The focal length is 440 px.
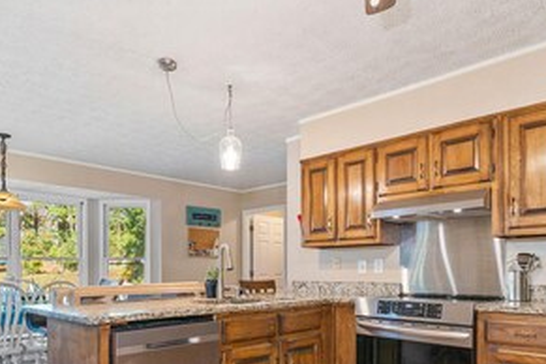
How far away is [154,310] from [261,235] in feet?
16.9

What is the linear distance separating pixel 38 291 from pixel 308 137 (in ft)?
9.75

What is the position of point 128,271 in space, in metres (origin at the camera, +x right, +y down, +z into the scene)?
(-2.08, 1.33, 6.07)

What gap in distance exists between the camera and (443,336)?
2.51 m

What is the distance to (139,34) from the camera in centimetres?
267

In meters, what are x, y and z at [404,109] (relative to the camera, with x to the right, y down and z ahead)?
(0.99, -0.49, 3.50)

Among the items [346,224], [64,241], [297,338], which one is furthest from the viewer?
[64,241]

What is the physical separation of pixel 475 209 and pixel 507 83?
0.83 meters

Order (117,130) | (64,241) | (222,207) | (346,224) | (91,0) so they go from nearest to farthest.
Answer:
(91,0), (346,224), (117,130), (64,241), (222,207)

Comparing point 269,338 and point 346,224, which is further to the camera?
point 346,224

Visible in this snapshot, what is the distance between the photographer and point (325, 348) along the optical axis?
120 inches

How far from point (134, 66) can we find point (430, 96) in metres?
2.09

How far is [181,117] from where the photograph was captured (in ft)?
13.0

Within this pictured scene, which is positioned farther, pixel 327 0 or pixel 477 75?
pixel 477 75

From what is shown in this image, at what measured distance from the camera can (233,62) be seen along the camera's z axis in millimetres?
3025

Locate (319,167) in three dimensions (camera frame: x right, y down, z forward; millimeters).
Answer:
(398, -69, 3870)

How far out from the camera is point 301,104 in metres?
3.75

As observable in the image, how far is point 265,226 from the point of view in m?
7.29

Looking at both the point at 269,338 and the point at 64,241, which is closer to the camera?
the point at 269,338

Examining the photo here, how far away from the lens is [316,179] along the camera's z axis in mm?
3876

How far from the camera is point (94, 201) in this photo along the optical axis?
19.7 ft

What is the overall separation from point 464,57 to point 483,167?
28.5 inches

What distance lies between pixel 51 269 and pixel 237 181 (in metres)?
2.84
